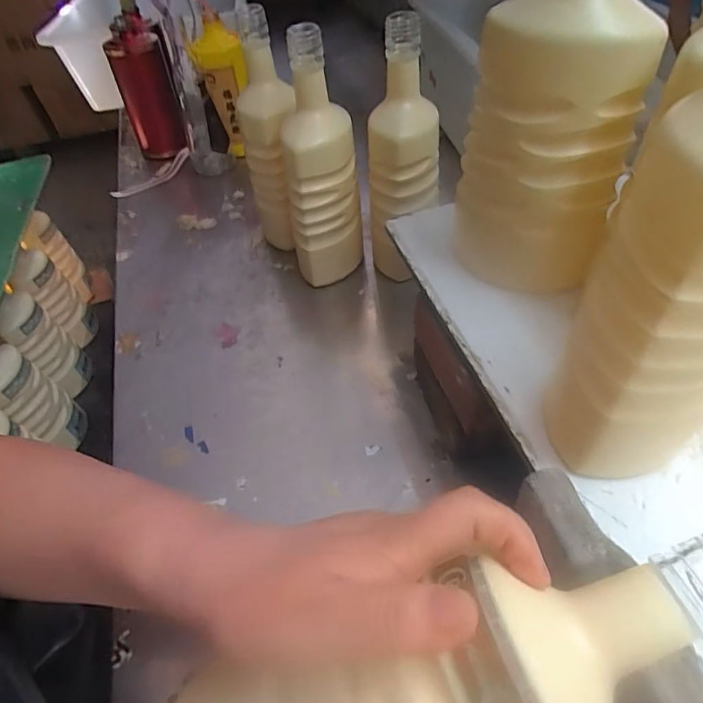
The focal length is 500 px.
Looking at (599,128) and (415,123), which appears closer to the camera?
(599,128)

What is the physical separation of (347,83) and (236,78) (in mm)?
265

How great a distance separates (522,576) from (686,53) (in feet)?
0.842

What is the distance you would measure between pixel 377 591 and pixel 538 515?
9.5 cm

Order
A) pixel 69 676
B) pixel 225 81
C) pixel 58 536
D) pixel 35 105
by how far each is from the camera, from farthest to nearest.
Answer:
1. pixel 35 105
2. pixel 225 81
3. pixel 69 676
4. pixel 58 536

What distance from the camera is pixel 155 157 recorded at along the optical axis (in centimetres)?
76.2

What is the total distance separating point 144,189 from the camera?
723mm

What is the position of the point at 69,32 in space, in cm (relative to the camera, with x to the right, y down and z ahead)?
(-41.1, -46.3, 71.1)

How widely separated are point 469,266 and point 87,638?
0.390 metres

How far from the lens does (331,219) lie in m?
0.525

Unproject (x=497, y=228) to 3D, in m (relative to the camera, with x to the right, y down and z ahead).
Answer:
(0.107, -0.090, 0.363)

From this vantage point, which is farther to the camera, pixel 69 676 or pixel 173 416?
pixel 173 416

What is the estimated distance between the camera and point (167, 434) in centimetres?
45.7

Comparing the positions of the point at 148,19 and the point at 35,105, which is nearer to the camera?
the point at 148,19

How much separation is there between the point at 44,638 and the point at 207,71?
64.1 cm

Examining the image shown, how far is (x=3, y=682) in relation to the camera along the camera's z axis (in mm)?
241

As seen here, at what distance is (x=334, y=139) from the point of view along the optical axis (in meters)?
0.473

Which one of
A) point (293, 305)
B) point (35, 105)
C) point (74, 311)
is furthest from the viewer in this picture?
point (35, 105)

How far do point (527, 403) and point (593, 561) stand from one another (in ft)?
0.344

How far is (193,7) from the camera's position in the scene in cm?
65.0

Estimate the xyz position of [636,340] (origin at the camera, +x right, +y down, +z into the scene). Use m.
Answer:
(0.118, -0.005, 0.209)

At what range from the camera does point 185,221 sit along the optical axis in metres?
0.681

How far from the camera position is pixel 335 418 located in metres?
0.466
